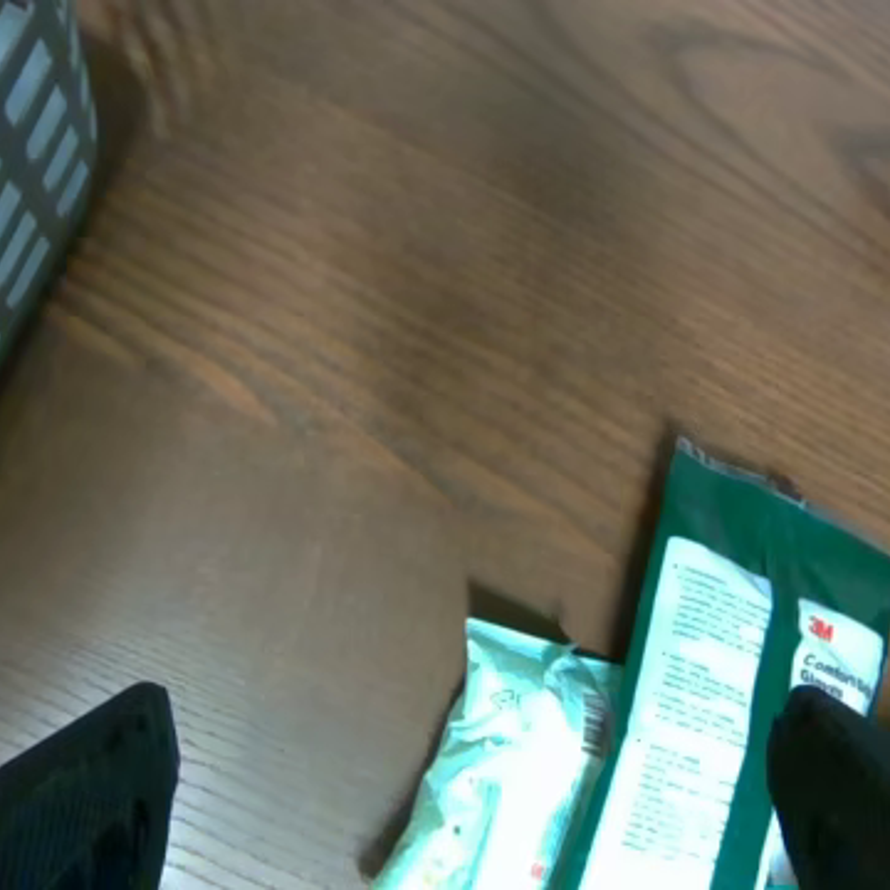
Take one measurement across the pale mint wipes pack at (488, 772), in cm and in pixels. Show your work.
True size ≈ 5.7 cm
Edges: (436, 754), (580, 806)
Size in pixels = sqrt((580 - 436)^2 + (806 - 754)^2) = 153 px
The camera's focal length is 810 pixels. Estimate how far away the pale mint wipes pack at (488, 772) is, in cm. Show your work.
Distance = focal length * true size / size in pixels = 810 * 5.7 / 153 = 30.2 cm
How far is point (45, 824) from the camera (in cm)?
7.0
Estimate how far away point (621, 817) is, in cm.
28.3
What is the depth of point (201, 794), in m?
0.302
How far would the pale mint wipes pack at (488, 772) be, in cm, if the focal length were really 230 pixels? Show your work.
Distance = focal length * true size / size in pixels = 230 * 5.7 / 153 = 8.6 cm
